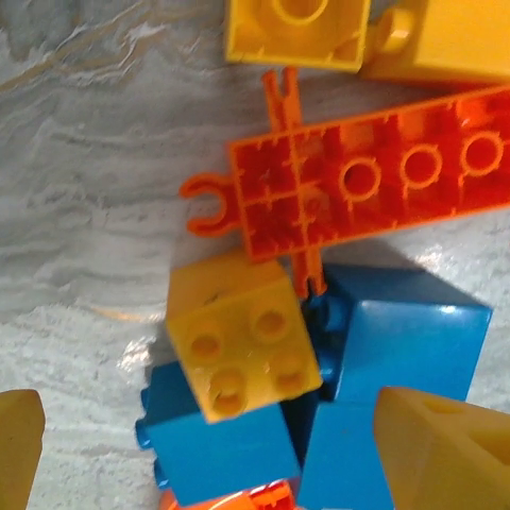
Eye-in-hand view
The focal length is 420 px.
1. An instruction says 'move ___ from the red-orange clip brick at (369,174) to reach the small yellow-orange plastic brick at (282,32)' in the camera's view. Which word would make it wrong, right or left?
Right.
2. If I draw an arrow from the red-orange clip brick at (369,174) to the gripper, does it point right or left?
Left.
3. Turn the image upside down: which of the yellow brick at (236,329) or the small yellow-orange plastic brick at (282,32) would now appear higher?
The yellow brick.
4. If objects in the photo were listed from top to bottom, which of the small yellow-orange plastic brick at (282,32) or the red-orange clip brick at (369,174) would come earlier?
The small yellow-orange plastic brick.
